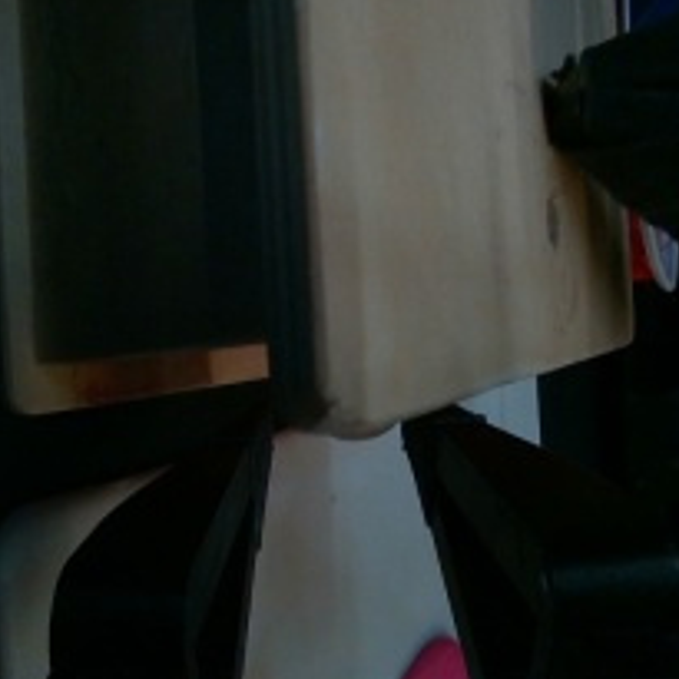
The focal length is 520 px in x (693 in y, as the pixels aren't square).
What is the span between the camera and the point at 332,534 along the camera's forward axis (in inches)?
8.05

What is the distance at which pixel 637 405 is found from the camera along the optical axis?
509 mm

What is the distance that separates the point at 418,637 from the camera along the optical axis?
0.240m

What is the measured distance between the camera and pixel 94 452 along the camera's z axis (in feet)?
0.482

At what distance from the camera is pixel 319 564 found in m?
0.199

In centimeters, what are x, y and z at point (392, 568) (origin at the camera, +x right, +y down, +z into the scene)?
(2.3, 7.5, 22.9)

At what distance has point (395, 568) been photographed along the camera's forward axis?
0.759ft

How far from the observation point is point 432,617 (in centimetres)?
24.9

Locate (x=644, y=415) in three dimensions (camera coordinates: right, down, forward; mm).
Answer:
(291, 55, 505)

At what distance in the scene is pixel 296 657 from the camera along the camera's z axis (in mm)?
188

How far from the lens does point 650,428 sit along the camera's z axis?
1.642ft

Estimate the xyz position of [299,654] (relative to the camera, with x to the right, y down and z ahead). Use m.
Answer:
(-0.015, 0.087, 0.189)
